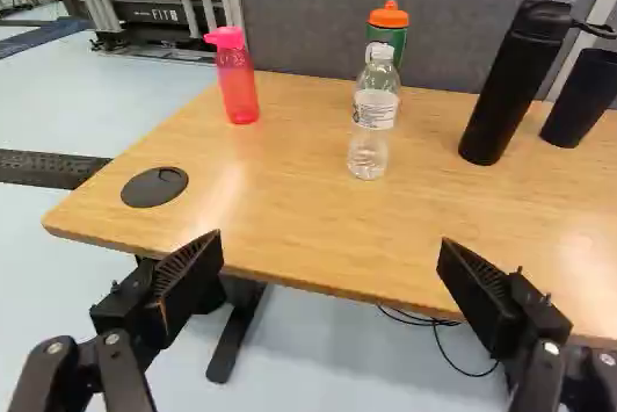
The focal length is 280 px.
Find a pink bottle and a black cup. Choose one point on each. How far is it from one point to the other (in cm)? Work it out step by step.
Pink bottle: at (238, 76), depth: about 52.0 cm
Black cup: at (588, 100), depth: about 48.2 cm
Gap across the image: about 63.7 cm
Depth gap = 52.0 - 48.2 = 3.8 cm
Total distance = sqrt(gap across the image^2 + depth gap^2) = sqrt(63.7^2 + 3.8^2) = 63.8 cm
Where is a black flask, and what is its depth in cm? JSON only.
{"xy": [514, 81], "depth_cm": 40.6}
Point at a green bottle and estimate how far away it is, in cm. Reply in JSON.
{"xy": [387, 33], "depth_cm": 47.8}
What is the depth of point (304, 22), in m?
0.732
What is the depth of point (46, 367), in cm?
9.0
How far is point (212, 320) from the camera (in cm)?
94.9
